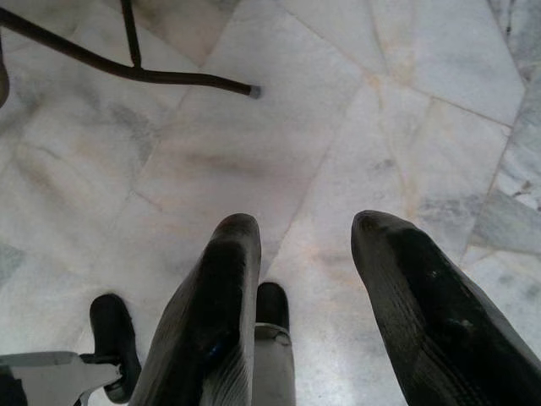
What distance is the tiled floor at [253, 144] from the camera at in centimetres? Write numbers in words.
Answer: Sixty-nine centimetres.
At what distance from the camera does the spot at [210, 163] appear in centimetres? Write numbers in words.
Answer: Sixty-nine centimetres.
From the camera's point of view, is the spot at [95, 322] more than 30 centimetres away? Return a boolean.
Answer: True
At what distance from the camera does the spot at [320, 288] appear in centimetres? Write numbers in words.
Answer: Sixty-four centimetres.
